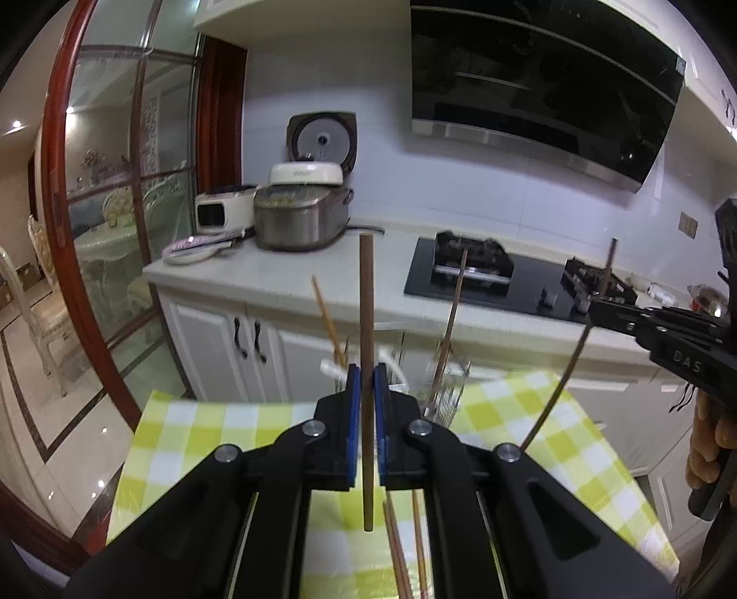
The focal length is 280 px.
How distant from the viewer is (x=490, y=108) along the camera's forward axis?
649 mm

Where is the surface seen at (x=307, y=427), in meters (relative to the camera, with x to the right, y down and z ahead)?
(-0.017, 0.036, 0.077)

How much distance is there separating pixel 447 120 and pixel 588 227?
2.246 feet

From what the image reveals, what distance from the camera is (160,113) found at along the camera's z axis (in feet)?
2.151

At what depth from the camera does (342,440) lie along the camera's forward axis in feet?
0.243

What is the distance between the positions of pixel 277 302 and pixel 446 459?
0.558 meters

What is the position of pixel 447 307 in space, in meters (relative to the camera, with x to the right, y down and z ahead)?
(0.158, 0.007, 0.550)

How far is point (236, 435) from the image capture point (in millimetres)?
363

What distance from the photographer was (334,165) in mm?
752

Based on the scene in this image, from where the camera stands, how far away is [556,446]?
0.351 m

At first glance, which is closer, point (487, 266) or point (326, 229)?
point (487, 266)

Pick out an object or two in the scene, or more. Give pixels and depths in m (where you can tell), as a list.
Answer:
- white kitchen counter (277,272): 0.656 m
- red-framed glass door (69,277)
- wire utensil basket (445,392)
- dark brown chopstick (366,323)
- rice cooker (300,217): 0.719 m
- yellow-checked table (194,429): 0.356 m

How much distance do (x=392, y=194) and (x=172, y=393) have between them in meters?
1.323

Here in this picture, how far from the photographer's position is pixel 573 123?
57.5cm

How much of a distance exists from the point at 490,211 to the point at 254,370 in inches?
37.43

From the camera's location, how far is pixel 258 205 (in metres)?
0.714

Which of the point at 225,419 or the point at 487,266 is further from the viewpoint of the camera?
the point at 487,266

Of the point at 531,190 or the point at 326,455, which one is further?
the point at 531,190
